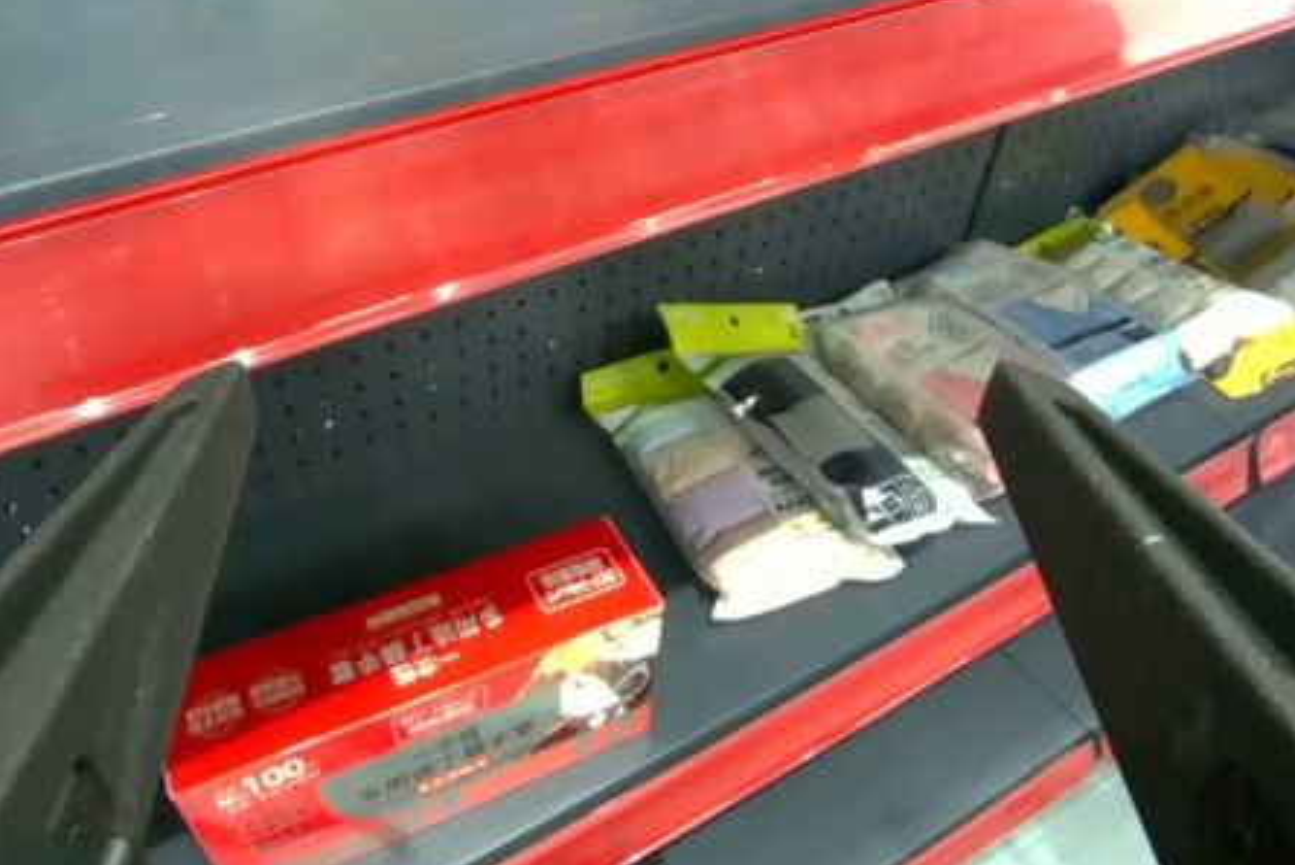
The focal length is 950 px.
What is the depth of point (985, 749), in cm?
98.3
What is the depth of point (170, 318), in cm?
19.1
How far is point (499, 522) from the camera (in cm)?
69.9
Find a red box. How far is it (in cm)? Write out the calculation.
Position in the image: (423, 694)
Endpoints: (175, 805), (656, 591)
Apparent size = √((656 - 175)² + (805 - 591)²) = 526 px
Real size ≈ 24.3 cm
Depth = focal length × real size / apparent size = 950 × 24.3 / 526 = 43.9 cm
